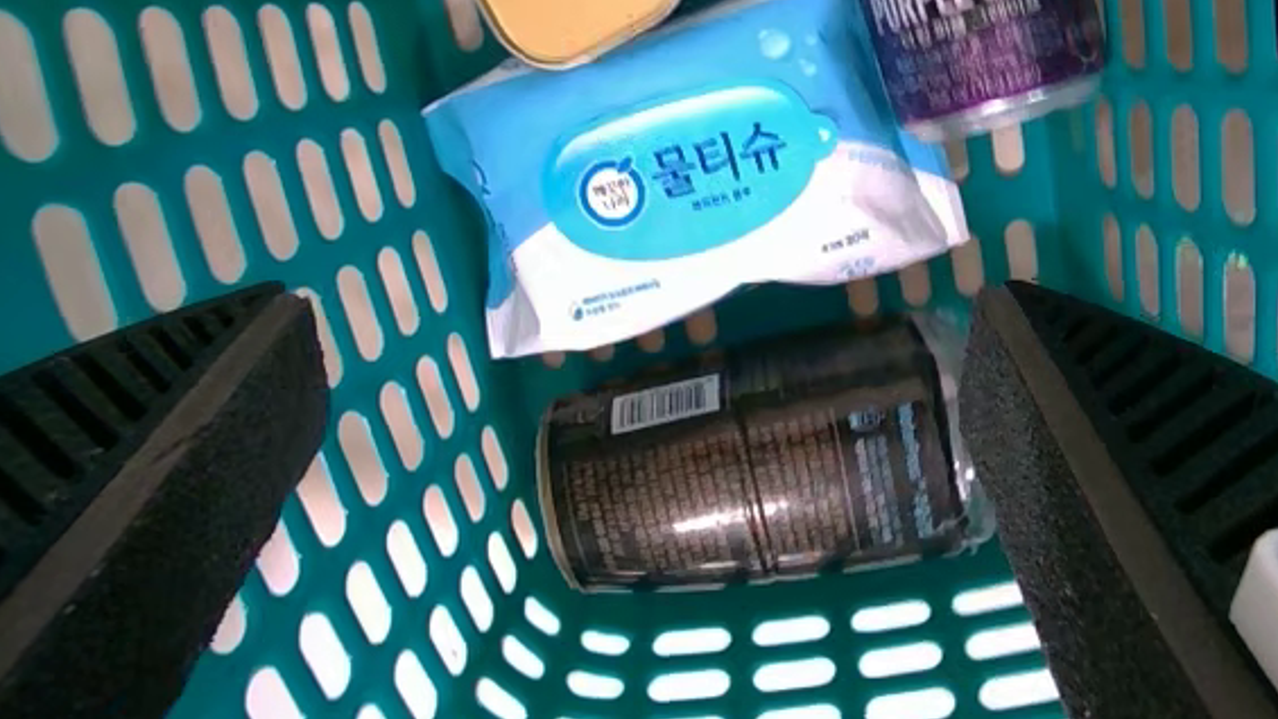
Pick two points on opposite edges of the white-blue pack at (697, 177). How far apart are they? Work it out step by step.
Real span ≈ 7.5 cm
Edge pixels: (656, 34), (730, 293)
Apparent span = √((730 - 656)² + (293 - 34)²) = 269 px
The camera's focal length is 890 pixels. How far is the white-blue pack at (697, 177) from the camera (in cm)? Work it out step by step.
Distance from the camera = focal length × real span / apparent span = 890 × 7.5 / 269 = 24.8 cm
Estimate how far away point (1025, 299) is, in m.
0.109
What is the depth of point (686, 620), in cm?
30.5
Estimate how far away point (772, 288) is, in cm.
29.8
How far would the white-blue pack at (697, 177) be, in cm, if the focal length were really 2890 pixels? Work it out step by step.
Distance from the camera = focal length × real span / apparent span = 2890 × 7.5 / 269 = 80.6 cm
